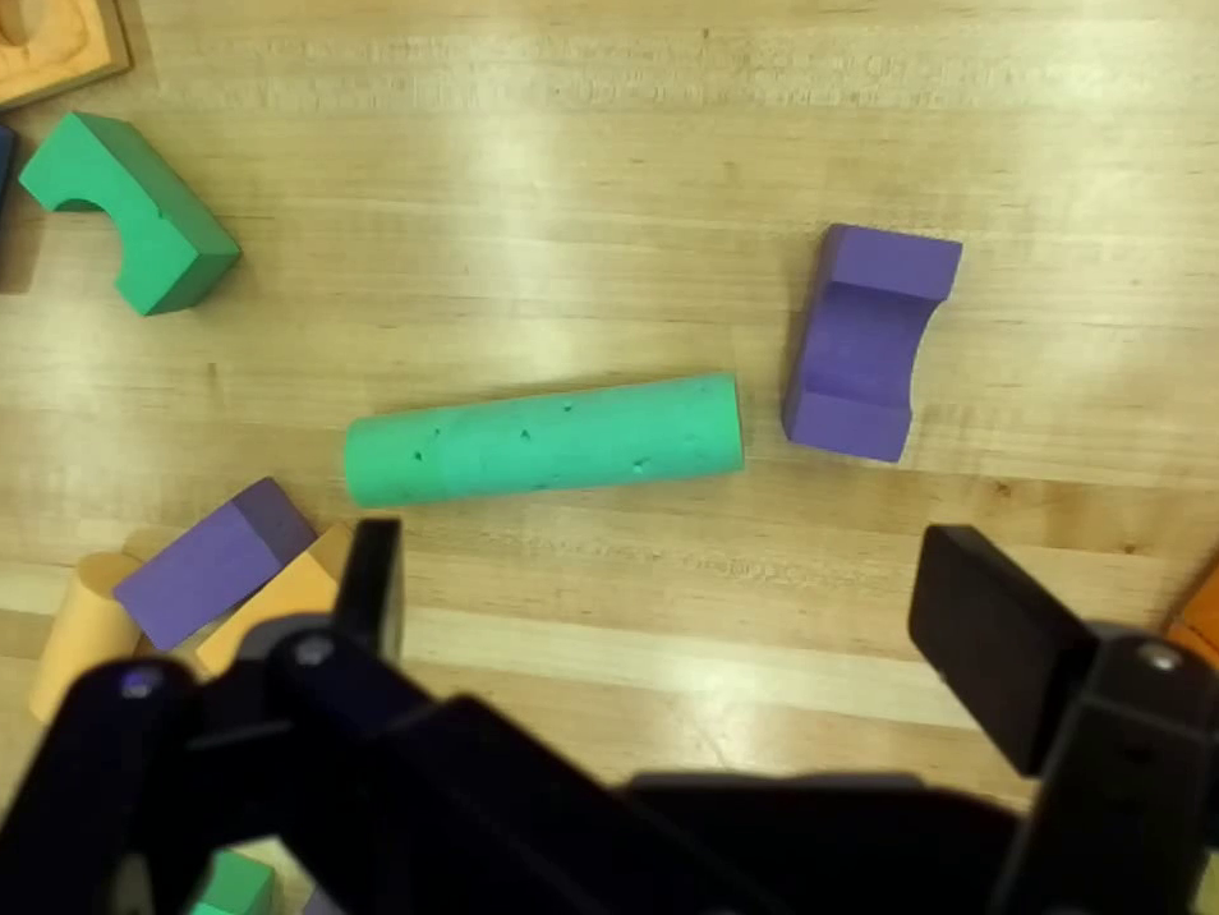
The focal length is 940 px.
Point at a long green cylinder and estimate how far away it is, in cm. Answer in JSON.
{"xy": [547, 441], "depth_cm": 35.4}
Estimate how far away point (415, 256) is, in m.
0.382
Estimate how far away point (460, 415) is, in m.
0.367
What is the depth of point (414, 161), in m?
0.372
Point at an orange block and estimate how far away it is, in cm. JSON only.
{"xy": [285, 601], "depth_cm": 39.2}
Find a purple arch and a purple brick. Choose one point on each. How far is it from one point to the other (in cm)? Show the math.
Purple arch: at (873, 341), depth ≈ 33.0 cm
Purple brick: at (215, 562), depth ≈ 39.6 cm
Gap in the image plane ≈ 26.5 cm
Depth gap = 39.6 - 33.0 = 6.6 cm
Distance = √(gap in the image plane² + depth gap²) = √(26.5² + 6.6²) = 27.3 cm
